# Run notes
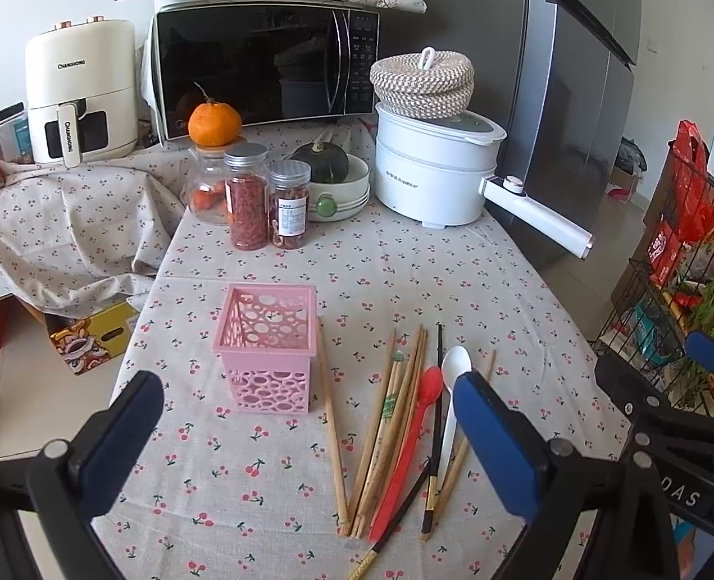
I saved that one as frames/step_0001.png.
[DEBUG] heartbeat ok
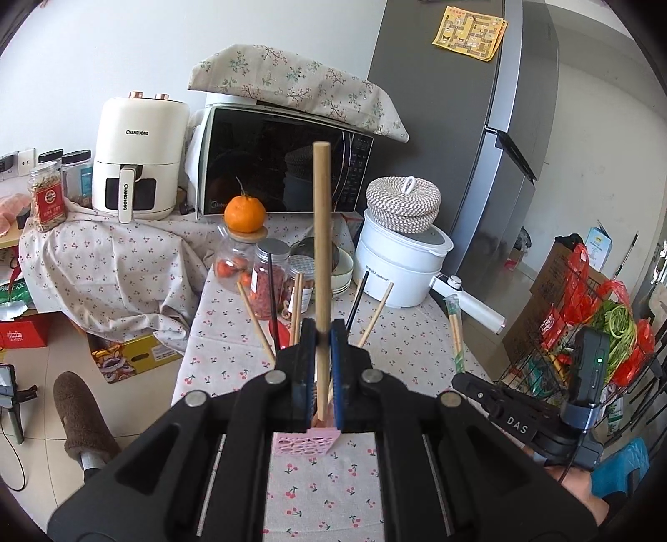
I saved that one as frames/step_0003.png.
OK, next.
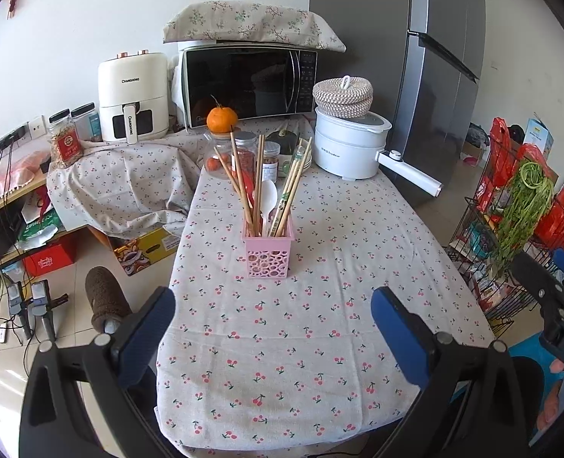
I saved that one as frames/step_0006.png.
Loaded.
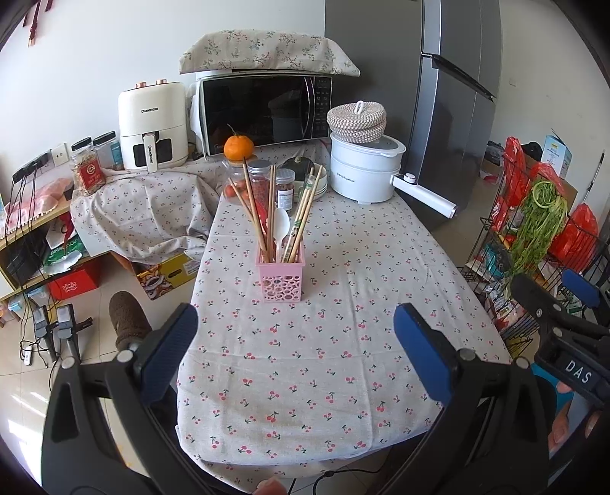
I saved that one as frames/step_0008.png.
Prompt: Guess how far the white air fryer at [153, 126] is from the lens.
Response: 54.5 centimeters

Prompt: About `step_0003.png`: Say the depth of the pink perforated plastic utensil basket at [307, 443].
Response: 23.8 centimeters

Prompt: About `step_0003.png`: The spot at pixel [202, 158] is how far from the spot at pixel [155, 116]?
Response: 15.4 centimeters

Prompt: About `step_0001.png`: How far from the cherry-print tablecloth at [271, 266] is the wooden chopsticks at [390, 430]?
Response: 27.5 centimeters

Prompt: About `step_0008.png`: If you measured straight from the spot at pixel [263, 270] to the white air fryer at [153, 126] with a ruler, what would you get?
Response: 56.8 centimeters

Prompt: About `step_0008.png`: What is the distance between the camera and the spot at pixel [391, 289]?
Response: 43.7 centimeters

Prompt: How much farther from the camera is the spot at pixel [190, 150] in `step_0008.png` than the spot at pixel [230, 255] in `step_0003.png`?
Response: 23.8 centimeters

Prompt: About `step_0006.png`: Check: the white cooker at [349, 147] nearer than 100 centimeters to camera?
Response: Yes

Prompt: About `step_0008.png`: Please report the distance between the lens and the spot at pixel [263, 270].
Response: 36.2 centimeters

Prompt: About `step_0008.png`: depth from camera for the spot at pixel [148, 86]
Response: 48.0 centimeters

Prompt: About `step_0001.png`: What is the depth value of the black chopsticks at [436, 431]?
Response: 30.2 centimeters

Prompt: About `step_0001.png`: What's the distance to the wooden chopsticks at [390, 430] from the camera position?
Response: 29.6 centimeters

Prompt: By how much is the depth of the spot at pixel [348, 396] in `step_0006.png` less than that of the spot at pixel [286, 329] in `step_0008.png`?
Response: 12.6 centimeters

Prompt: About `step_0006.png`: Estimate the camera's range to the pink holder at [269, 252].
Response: 35.8 centimeters

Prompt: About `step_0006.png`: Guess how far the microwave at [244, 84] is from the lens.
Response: 61.2 centimeters

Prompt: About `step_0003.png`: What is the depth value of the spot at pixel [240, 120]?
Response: 45.4 centimeters

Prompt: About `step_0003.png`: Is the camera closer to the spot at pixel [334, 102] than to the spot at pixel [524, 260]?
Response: Yes

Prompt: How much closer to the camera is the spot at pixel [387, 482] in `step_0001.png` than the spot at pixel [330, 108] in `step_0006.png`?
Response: 28.5 centimeters

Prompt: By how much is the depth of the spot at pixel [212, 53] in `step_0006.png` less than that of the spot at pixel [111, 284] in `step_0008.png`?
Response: 27.9 centimeters

